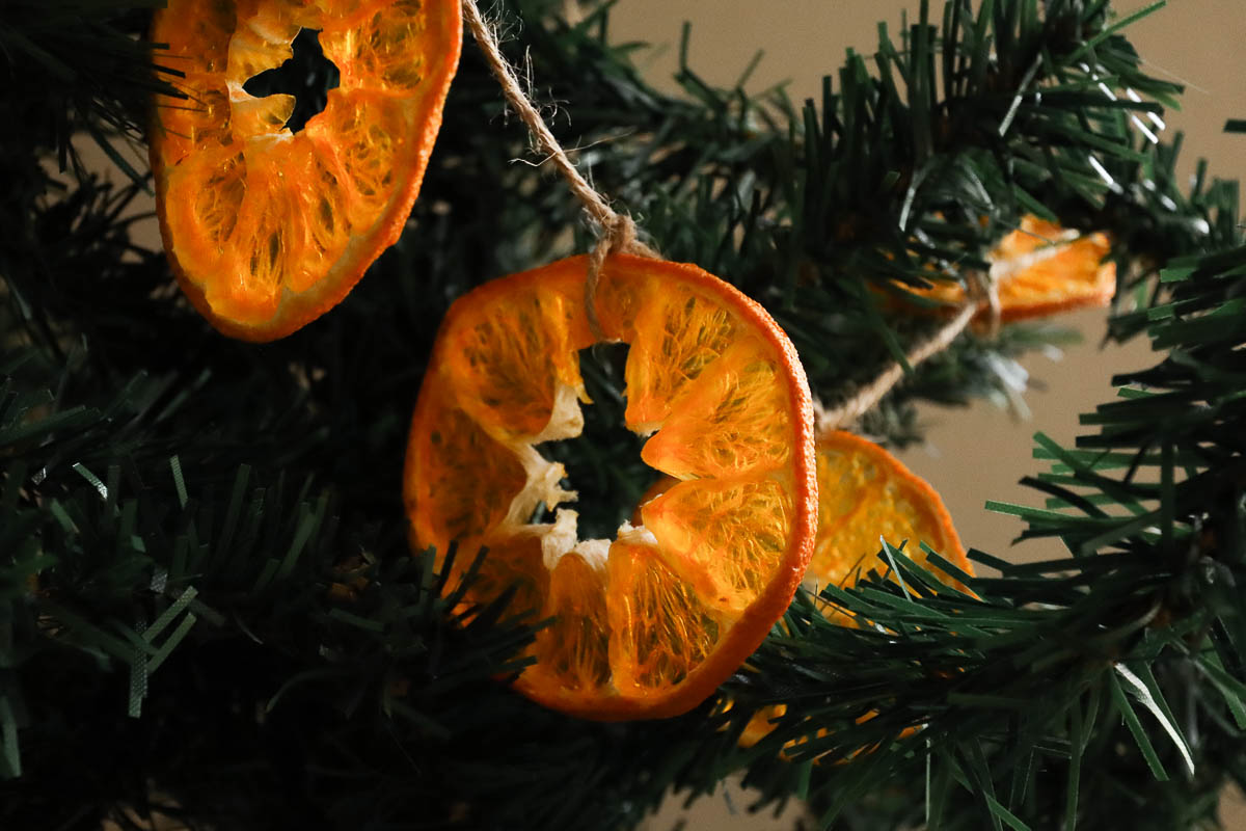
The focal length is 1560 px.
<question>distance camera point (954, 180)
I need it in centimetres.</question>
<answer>25.0cm.</answer>
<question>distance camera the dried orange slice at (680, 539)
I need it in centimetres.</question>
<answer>22.1cm.</answer>
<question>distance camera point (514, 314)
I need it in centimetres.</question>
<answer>23.2cm.</answer>
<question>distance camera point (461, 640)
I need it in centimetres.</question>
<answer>21.8cm.</answer>
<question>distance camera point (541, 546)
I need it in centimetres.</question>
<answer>22.9cm.</answer>
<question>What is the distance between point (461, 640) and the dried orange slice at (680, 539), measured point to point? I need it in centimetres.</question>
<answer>3.4cm.</answer>
